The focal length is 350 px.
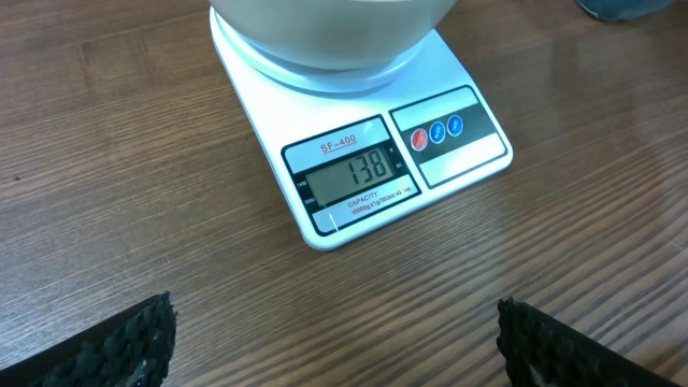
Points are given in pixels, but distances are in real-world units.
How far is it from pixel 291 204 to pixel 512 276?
0.467 feet

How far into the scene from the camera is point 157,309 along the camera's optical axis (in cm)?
8.7

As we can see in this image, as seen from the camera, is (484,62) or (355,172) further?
(484,62)

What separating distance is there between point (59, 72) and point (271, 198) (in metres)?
0.15

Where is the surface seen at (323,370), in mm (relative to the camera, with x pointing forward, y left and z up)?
(176, 12, -89)

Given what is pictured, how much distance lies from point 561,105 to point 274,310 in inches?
10.60

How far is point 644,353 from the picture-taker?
0.695 ft

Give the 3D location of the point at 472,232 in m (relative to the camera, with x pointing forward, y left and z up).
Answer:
(0.222, -0.081, -0.024)

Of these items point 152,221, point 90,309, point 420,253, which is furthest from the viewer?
point 420,253

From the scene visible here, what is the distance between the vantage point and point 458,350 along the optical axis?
0.19m

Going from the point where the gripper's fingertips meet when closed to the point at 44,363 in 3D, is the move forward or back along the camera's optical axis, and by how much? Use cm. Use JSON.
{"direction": "back", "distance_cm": 3.6}

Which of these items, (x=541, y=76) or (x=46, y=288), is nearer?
(x=46, y=288)

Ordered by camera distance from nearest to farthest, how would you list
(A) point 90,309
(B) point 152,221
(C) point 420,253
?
(A) point 90,309 → (B) point 152,221 → (C) point 420,253

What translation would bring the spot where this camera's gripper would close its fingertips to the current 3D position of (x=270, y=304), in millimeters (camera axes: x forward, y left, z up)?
(88, 39, -24)

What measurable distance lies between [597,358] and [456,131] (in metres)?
0.18

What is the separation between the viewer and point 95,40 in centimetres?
22.8

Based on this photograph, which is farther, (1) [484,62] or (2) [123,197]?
(1) [484,62]

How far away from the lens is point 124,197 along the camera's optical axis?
0.627 feet

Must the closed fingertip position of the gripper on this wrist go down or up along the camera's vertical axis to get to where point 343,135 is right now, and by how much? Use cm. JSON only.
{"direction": "up", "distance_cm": 6.8}

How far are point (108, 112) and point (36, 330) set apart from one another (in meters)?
0.12

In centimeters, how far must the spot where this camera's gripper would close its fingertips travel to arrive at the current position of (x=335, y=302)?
9.8

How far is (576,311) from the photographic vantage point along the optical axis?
21.4 centimetres

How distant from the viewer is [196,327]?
17.3 cm

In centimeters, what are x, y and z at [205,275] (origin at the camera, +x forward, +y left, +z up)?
(18.3, 7.4, -4.3)

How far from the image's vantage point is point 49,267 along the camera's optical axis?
171 mm

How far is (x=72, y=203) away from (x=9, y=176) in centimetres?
3.7

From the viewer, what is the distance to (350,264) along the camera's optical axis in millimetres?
199
